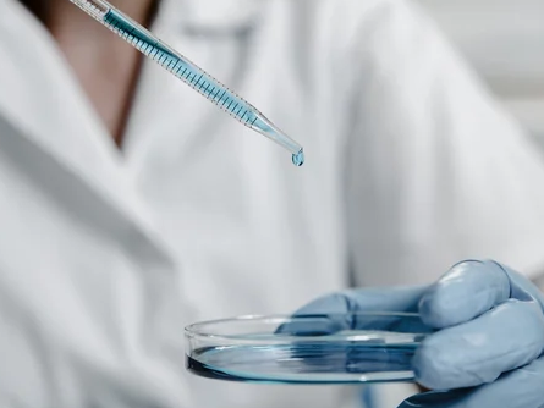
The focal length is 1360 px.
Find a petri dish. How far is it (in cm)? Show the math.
Position in the image: (307, 348)
Endpoints: (187, 351), (419, 343)
Apparent size = sqrt((419 - 187)^2 + (351 - 343)^2) = 232 px
Physical size: about 8.4 cm
Depth = focal length * physical size / apparent size = 1360 * 8.4 / 232 = 49.2 cm
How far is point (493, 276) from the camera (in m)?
0.499
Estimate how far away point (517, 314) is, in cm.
49.4
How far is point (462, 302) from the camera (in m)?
0.480
